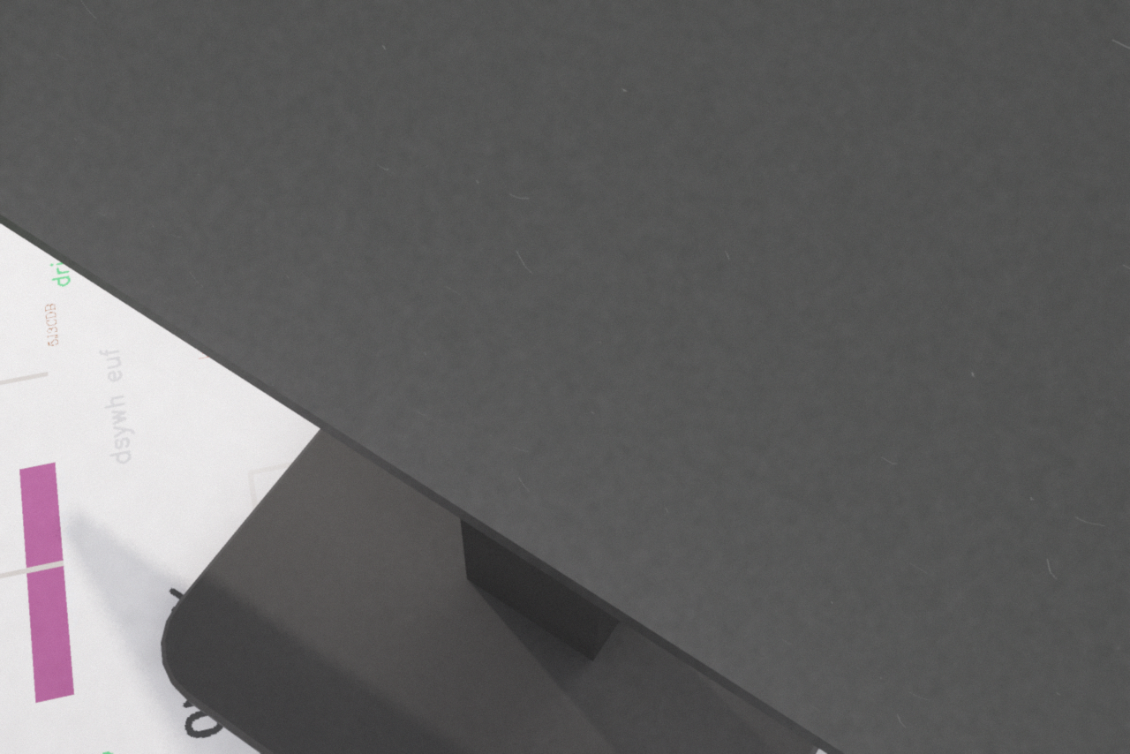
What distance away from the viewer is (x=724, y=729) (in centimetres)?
49.7

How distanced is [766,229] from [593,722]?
31.5 cm

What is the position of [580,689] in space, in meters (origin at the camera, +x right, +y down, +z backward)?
(0.005, 0.111, -0.502)

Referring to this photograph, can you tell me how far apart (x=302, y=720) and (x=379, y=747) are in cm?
2.9

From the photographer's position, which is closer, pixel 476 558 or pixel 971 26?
pixel 971 26

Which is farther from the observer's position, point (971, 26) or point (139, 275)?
point (139, 275)

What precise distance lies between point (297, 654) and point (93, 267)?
15.5 centimetres

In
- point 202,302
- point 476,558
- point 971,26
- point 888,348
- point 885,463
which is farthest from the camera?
point 476,558

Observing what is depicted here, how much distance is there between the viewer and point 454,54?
9.07 inches

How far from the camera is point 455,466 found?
15.51 inches

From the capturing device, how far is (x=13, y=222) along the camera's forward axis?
18.18 inches

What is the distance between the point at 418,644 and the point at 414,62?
1.012 ft

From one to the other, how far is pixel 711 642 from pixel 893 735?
0.054m

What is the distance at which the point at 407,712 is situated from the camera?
1.631 feet

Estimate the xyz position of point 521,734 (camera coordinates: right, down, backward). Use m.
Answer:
(-0.015, 0.124, -0.495)

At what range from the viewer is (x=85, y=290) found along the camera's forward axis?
582 mm

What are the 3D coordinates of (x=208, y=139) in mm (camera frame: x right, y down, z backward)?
(-79, -53, -316)

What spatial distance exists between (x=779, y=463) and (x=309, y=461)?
29.8 cm

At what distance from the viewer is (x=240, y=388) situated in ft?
1.850

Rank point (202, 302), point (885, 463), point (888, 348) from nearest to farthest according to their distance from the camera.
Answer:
point (888, 348) < point (885, 463) < point (202, 302)

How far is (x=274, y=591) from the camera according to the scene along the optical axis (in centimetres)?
51.6

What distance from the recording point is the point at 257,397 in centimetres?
56.2

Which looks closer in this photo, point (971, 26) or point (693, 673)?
point (971, 26)
